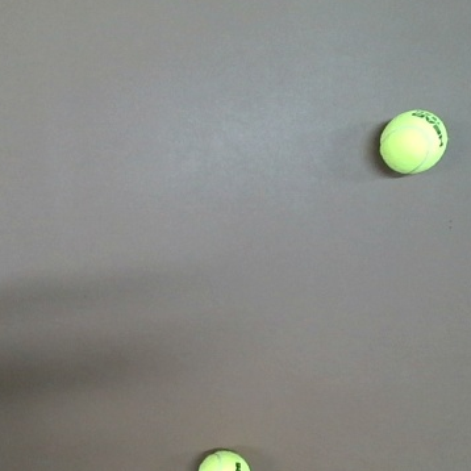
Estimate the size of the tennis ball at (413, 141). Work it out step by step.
Physical size ≈ 6.4 cm
Edge pixels: (413, 111), (413, 173)
Size in pixels = 173 − 111 = 62 px
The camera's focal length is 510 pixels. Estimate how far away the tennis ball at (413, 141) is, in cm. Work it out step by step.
Depth = focal length × physical size / size in pixels = 510 × 6.4 / 62 = 52.6 cm
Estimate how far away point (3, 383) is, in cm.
65.8
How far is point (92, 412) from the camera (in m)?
0.661
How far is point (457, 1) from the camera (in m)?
0.551
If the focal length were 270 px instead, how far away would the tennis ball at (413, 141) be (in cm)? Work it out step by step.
Depth = focal length × physical size / size in pixels = 270 × 6.4 / 62 = 27.9 cm
